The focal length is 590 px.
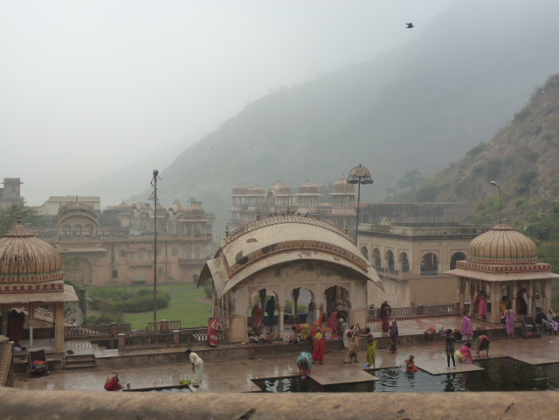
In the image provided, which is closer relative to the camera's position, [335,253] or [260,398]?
[260,398]

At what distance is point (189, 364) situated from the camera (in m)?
15.6

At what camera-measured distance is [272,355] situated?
16.4 meters

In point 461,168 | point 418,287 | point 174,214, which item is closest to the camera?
point 418,287

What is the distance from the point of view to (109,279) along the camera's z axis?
4759 cm

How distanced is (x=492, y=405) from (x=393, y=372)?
12.3m

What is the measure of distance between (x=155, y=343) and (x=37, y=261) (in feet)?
12.4

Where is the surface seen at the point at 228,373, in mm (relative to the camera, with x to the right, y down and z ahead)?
(-1263, 4028, 14703)

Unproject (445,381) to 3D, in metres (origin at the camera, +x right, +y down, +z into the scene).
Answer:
(3.96, 4.06, 14.14)

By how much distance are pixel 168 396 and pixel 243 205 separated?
66.8 meters

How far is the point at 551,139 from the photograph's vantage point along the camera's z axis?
59250 mm

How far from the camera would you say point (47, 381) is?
13.8m

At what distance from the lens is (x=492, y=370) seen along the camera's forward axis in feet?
49.3

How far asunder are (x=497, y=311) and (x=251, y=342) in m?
8.50

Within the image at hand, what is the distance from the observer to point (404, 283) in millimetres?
32031

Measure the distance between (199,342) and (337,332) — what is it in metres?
4.09

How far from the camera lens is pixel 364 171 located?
29703mm

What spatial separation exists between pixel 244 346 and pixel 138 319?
18644 mm

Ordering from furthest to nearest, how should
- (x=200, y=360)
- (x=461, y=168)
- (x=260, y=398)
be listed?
(x=461, y=168) → (x=200, y=360) → (x=260, y=398)

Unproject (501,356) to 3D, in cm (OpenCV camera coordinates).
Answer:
(605, 398, 1619)

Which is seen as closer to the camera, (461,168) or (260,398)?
(260,398)

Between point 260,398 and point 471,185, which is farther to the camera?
point 471,185

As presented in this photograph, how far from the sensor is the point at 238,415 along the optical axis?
11.1ft
